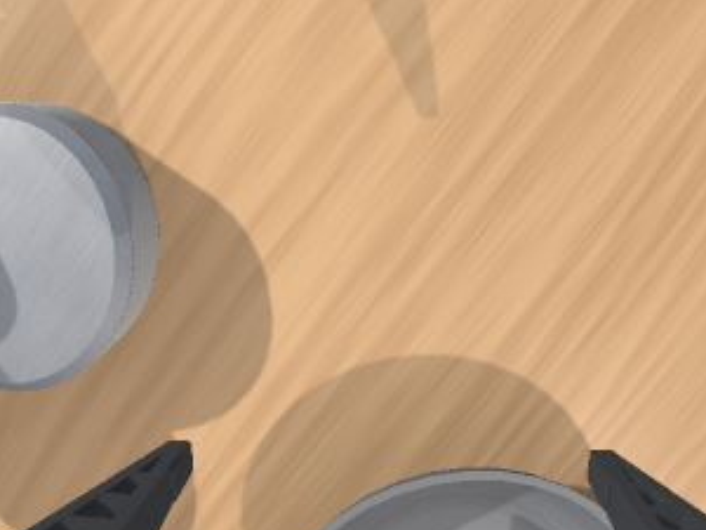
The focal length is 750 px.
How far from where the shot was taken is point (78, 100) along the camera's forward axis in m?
0.222

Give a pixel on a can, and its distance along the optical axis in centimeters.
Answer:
[20, 241], 19.5 centimeters

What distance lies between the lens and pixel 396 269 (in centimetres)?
23.0

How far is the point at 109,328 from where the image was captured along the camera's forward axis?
202 mm

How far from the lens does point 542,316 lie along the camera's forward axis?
0.232 meters

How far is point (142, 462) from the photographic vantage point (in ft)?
0.464

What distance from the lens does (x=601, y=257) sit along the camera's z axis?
0.227 metres

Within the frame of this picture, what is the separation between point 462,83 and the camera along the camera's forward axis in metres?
0.218
